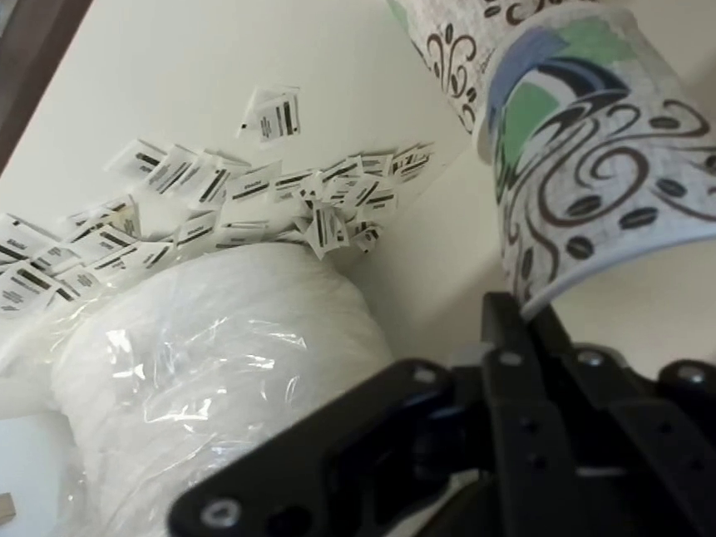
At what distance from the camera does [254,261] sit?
42.0 centimetres

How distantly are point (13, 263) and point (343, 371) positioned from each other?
0.634 feet

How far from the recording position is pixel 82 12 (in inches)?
10.27

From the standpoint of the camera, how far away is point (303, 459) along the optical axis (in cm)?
9.7

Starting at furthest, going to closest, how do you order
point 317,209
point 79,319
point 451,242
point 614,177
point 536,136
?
point 451,242 > point 317,209 > point 79,319 > point 536,136 > point 614,177

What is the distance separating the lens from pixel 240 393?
34.5cm

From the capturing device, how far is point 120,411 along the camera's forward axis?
363mm

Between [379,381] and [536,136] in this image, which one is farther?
[536,136]

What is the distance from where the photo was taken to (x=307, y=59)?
33.6 centimetres

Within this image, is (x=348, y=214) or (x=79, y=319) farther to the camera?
(x=348, y=214)

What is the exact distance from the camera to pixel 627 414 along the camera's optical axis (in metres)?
0.098

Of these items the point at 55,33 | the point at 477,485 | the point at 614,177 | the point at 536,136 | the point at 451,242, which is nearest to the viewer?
the point at 477,485

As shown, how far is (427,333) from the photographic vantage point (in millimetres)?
514

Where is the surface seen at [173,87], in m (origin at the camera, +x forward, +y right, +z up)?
(0.309, -0.090, 0.089)

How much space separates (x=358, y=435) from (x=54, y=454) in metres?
0.446

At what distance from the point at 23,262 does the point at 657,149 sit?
13.00 inches

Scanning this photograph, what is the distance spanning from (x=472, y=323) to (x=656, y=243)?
368 mm

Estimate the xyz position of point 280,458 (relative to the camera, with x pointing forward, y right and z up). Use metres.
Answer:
(0.097, -0.012, -0.030)

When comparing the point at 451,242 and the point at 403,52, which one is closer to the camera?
the point at 403,52

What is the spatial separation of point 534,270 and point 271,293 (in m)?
0.274

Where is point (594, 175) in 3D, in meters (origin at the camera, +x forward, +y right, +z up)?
(0.146, 0.058, 0.023)

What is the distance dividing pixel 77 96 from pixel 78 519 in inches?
11.29

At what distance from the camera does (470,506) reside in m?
0.088
